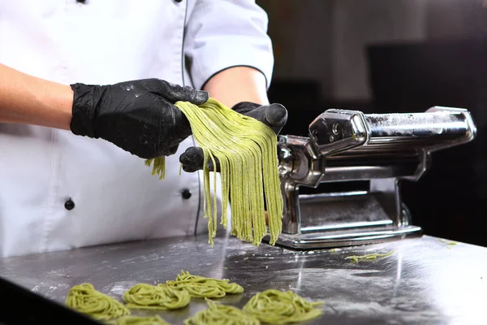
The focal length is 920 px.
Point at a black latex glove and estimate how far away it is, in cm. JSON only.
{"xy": [134, 114], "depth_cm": 98.3}
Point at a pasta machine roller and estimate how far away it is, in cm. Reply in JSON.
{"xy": [361, 165], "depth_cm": 113.0}
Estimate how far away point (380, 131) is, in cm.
104.2
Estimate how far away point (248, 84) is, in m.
1.20
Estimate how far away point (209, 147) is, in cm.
96.8
